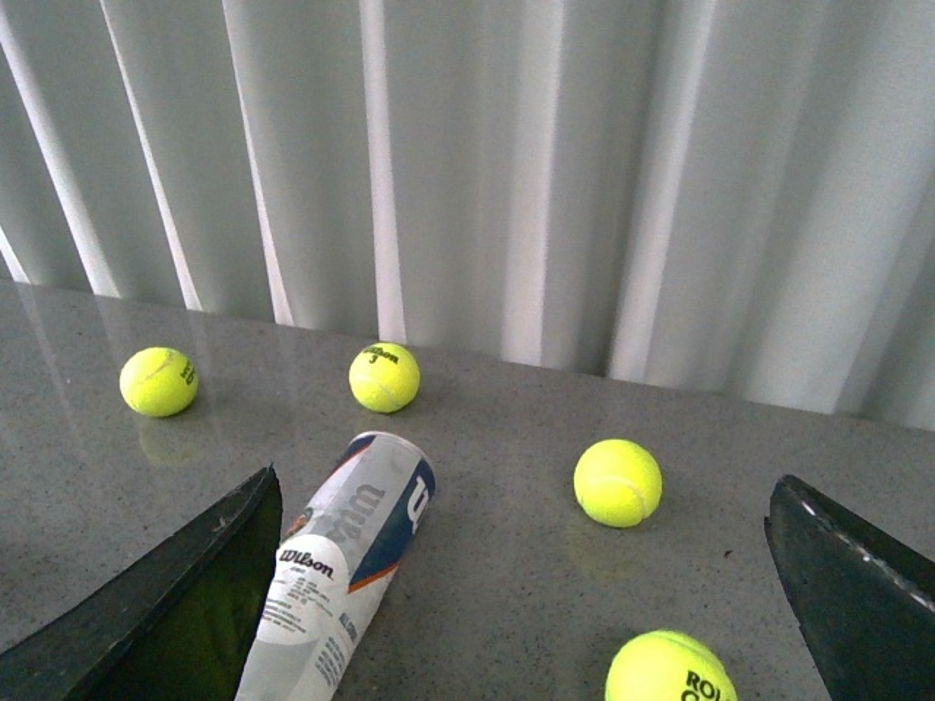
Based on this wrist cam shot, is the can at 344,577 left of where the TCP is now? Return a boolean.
true
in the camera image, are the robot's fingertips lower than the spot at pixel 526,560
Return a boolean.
False.
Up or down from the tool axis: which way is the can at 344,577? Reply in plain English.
In gripper coordinates, the vertical direction toward the can at 344,577 is down.
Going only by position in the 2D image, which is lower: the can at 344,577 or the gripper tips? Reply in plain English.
In the 2D image, the can at 344,577 appears lower than the gripper tips.
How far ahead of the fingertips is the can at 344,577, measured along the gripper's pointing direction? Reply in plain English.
Along the gripper's pointing direction, the can at 344,577 lies ahead of the fingertips by 6.0 inches.
